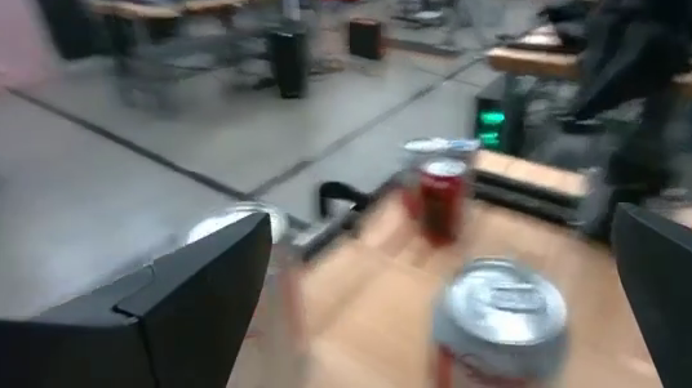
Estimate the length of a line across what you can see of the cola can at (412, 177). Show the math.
Real span ~ 11.8 cm
Endpoints: (403, 202), (428, 138)
Apparent span = sqrt((428 - 403)**2 + (202 - 138)**2) = 69 px
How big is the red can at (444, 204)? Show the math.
Real span ~ 12.4 cm
Endpoints: (444, 159), (444, 241)
Apparent span = 241 - 159 = 82 px
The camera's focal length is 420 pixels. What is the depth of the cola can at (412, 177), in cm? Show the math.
Distance from the camera = focal length * real span / apparent span = 420 * 11.8 / 69 = 71.8 cm
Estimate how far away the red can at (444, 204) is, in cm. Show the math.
Distance from the camera = focal length * real span / apparent span = 420 * 12.4 / 82 = 63.5 cm
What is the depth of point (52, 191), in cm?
235.3
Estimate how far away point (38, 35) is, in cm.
374.8
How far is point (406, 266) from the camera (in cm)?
39.5
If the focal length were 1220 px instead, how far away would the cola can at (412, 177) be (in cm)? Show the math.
Distance from the camera = focal length * real span / apparent span = 1220 * 11.8 / 69 = 208.6 cm
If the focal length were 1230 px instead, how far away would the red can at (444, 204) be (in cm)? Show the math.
Distance from the camera = focal length * real span / apparent span = 1230 * 12.4 / 82 = 186.0 cm
